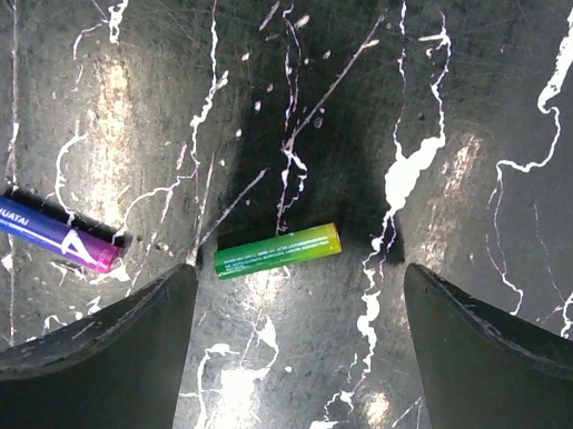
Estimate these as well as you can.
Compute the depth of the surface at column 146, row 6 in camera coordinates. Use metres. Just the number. 0.127
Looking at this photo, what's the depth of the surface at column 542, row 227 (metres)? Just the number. 0.150
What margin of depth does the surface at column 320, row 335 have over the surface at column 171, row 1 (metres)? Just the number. 0.042
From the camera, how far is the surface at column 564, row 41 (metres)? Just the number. 0.127
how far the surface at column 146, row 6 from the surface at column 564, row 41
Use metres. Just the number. 0.125
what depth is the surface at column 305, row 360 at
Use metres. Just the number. 0.173
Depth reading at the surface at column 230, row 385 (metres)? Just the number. 0.179
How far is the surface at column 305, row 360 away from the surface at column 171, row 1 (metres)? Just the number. 0.135
